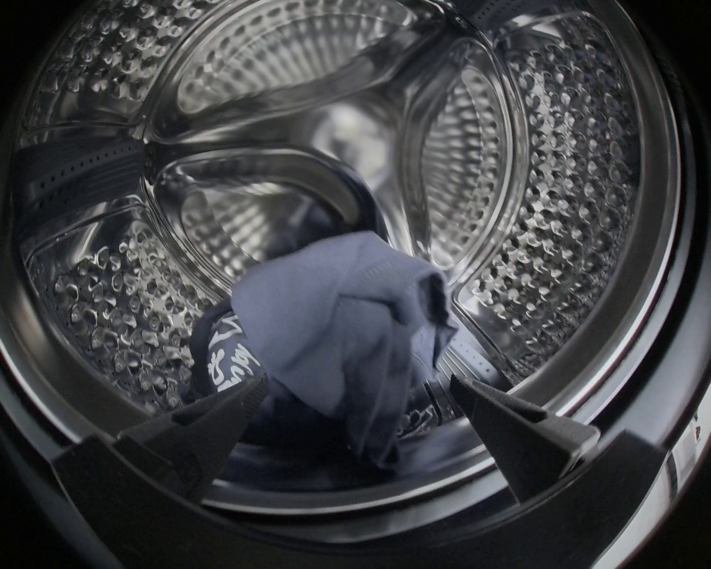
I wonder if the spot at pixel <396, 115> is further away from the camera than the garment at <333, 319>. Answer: Yes
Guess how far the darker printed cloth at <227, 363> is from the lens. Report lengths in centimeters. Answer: 11.5 cm
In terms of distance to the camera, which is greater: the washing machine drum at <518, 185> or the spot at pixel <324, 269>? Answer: The washing machine drum at <518, 185>
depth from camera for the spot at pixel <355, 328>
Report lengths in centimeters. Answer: 8.8 cm
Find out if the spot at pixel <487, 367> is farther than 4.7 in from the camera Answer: Yes
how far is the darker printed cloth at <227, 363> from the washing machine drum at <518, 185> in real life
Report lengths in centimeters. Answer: 40.5 cm
